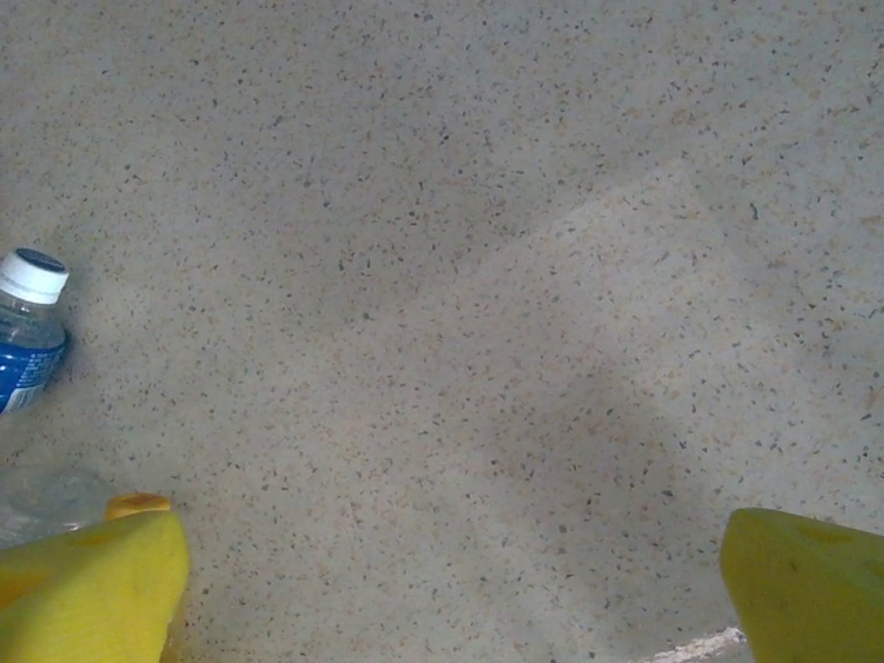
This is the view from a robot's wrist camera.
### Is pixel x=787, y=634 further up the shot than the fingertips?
No.

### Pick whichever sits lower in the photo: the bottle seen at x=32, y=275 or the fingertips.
In the photo, the fingertips appear lower than the bottle seen at x=32, y=275.

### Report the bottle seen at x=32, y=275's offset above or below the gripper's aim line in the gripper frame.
Move 2.9 cm down.

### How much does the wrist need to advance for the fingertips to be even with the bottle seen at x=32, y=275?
Close to 21.4 cm.

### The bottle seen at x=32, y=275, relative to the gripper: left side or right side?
Left.

